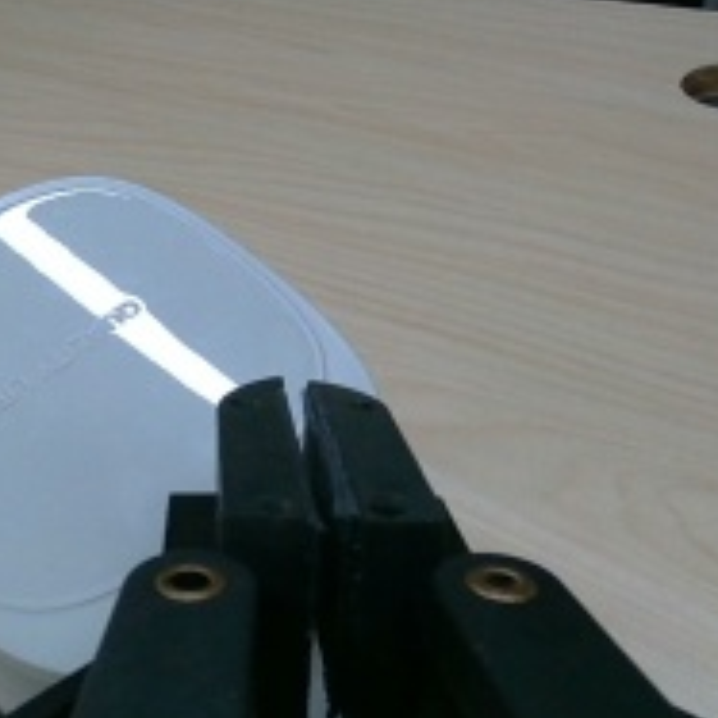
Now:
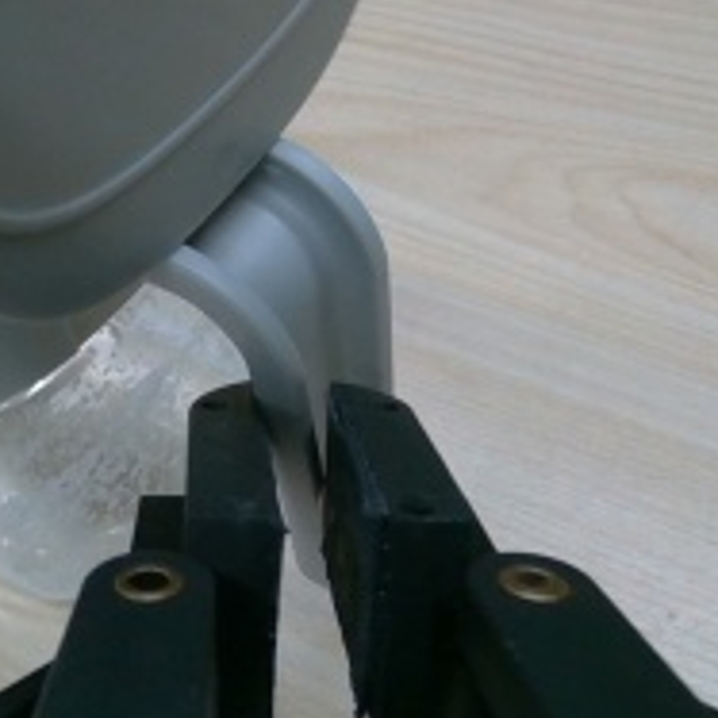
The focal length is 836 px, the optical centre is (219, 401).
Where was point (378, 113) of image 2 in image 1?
[449, 405]
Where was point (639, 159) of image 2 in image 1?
[680, 468]
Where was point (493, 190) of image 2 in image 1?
[550, 489]
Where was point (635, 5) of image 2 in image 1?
[676, 315]
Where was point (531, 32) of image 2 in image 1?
[584, 335]
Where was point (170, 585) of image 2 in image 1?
on the gripper
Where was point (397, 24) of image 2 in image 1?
[466, 318]
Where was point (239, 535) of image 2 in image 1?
on the gripper
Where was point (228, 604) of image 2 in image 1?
on the gripper
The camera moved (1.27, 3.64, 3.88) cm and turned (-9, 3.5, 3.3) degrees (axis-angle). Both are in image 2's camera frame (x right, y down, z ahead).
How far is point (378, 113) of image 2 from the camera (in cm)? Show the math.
In image 1: (449, 405)
Lens distortion: small
With the camera's turn undone = (449, 405) rotated by (9, -3.5, -3.3) degrees = (393, 262)
Parallax in y = 262 - 113 = 149 px
Pixels from centre = 262 - 401 = -139 px
Depth = (focal length · move down - pixels from centre · move ahead) / parallax = (836 · 3.64 - (-139) · 3.88) / 149 = (3043.04 - (-539.32)) / 149 = 3582.36 / 149 = 24.0 cm
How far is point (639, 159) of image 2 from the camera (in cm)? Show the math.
In image 1: (680, 468)
Lens distortion: small
With the camera's turn undone = (680, 468) rotated by (9, -3.5, -3.3) degrees = (616, 312)
Parallax in y = 312 - 159 = 153 px
Pixels from centre = 312 - 401 = -89 px
Depth = (focal length · move down - pixels from centre · move ahead) / parallax = (836 · 3.64 - (-89) · 3.88) / 153 = (3043.04 - (-345.32)) / 153 = 3388.36 / 153 = 22.1 cm
